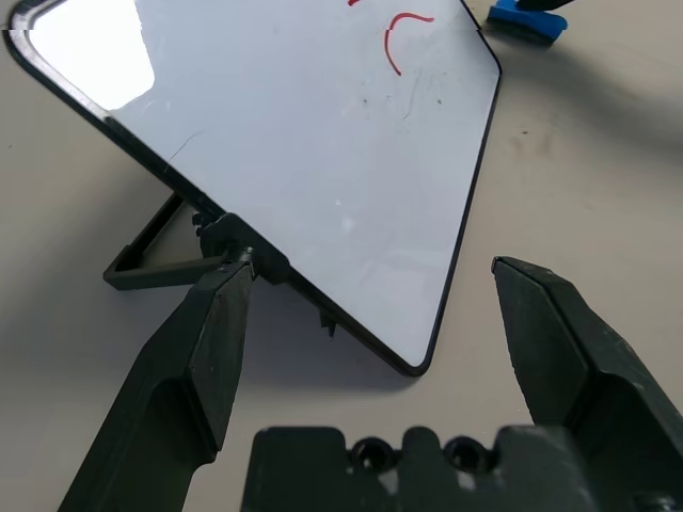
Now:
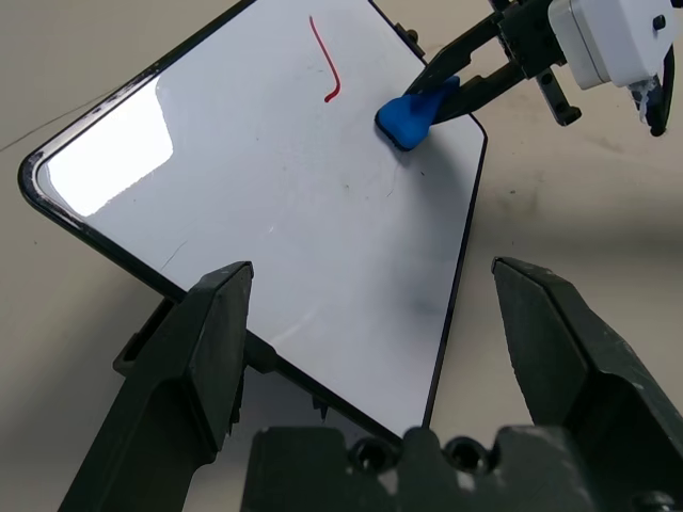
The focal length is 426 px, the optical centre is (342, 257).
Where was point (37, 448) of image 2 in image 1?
[25, 352]
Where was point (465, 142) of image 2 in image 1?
[481, 74]
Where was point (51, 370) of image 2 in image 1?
[37, 276]
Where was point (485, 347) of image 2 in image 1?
[490, 281]
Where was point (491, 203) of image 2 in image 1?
[502, 142]
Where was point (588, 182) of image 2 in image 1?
[601, 129]
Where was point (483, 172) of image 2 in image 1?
[497, 108]
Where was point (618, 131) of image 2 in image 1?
[635, 79]
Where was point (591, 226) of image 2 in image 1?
[602, 172]
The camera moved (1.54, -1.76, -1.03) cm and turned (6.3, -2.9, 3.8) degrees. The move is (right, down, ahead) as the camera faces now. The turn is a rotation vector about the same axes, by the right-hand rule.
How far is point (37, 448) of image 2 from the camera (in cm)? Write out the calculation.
Match in image 1: (25, 352)
Lens distortion: small
Without the rotation = (25, 352) rotated by (-6.3, 2.9, -3.8) degrees = (56, 419)
Shift in y = 419 - 448 = -29 px
Pixels from centre = 419 - 257 = 162 px
Depth = (focal length * move down - pixels from centre * move ahead) / shift = (426 * (-1.76) - 162 * (-1.03)) / (-29) = (-749.76 - (-166.86)) / (-29) = -582.9 / (-29) = 20.1 cm
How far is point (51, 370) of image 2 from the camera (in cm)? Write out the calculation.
Match in image 1: (37, 276)
Lens distortion: small
Without the rotation = (37, 276) rotated by (-6.3, 2.9, -3.8) degrees = (68, 341)
Shift in y = 341 - 370 = -29 px
Pixels from centre = 341 - 257 = 84 px
Depth = (focal length * move down - pixels from centre * move ahead) / shift = (426 * (-1.76) - 84 * (-1.03)) / (-29) = (-749.76 - (-86.52)) / (-29) = -663.24 / (-29) = 22.9 cm
